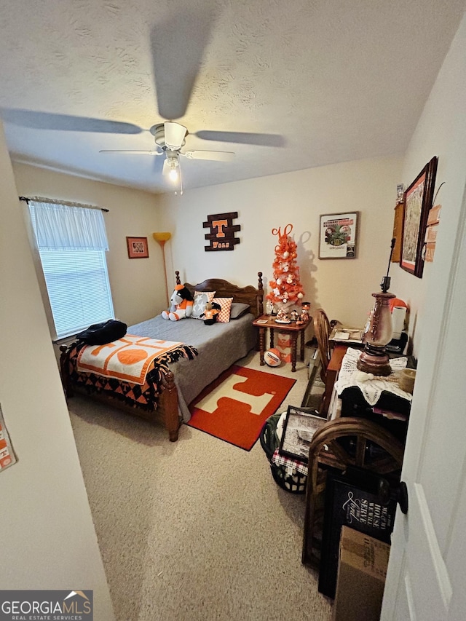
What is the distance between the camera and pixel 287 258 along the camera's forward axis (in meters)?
3.03

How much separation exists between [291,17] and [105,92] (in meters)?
1.09

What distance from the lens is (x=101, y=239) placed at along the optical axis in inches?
129

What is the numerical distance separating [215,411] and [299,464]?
1.12 meters

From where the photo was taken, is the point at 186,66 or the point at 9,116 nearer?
the point at 186,66

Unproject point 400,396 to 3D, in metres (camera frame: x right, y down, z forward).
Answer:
(0.65, 0.33, 0.93)

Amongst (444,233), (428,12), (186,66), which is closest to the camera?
(444,233)

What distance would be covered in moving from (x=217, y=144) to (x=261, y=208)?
1.25 meters

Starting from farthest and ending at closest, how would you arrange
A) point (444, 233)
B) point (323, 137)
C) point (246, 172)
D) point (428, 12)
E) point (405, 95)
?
1. point (246, 172)
2. point (323, 137)
3. point (405, 95)
4. point (428, 12)
5. point (444, 233)

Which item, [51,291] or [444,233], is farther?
[51,291]

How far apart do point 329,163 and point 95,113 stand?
2441 mm

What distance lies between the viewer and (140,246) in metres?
3.86

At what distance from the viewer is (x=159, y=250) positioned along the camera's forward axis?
420 centimetres

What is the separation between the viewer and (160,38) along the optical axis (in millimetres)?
1085

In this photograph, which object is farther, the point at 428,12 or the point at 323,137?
the point at 323,137

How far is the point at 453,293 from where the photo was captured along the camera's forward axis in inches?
19.4

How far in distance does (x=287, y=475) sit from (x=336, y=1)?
88.7 inches

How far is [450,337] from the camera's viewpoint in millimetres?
493

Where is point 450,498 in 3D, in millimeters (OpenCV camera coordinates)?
(393, 339, 433)

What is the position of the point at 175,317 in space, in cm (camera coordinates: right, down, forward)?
(-83, 10, 350)

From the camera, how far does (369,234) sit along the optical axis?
2.86 meters

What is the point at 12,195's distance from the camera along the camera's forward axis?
2.08 feet

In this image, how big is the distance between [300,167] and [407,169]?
117 cm
